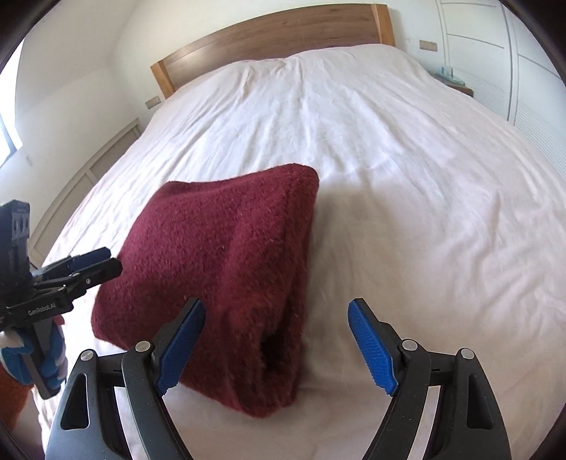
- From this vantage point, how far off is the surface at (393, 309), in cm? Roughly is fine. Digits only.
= 16
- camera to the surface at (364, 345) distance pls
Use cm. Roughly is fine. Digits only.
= 9
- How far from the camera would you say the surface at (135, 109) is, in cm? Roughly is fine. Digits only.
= 143
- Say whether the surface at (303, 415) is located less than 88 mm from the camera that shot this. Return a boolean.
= False
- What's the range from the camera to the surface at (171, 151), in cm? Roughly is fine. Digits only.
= 56
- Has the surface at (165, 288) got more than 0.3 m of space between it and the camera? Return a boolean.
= False
